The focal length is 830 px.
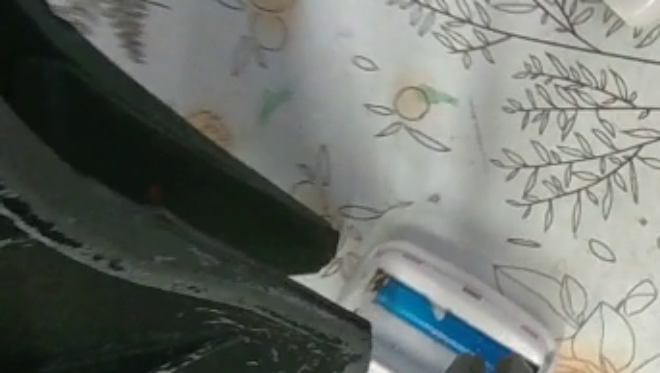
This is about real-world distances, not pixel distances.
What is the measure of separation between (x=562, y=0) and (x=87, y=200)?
111mm

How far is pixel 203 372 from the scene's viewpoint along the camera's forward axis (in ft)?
0.534

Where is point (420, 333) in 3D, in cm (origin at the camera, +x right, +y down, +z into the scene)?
(2.1, 3.5, 19.5)

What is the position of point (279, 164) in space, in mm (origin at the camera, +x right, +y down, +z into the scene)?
(-12, -5, 218)

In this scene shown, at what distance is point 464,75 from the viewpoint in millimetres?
196

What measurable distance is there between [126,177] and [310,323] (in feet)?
0.156

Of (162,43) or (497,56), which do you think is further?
(162,43)

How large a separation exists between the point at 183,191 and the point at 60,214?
0.062 metres

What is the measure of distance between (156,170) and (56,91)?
2.4 cm

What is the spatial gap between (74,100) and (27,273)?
0.041 m

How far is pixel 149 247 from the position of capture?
13.7 cm

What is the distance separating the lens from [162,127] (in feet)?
0.575

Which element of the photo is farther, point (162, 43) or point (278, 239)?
point (162, 43)

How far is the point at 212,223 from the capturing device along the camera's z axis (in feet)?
0.621

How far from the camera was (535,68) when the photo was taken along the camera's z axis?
0.189 m

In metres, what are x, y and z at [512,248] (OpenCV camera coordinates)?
(0.044, 0.015, 0.199)

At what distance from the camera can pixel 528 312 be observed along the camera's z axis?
20.0cm

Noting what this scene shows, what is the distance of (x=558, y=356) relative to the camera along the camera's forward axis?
7.83 inches

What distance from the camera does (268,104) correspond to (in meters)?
0.216

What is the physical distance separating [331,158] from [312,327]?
0.058 meters
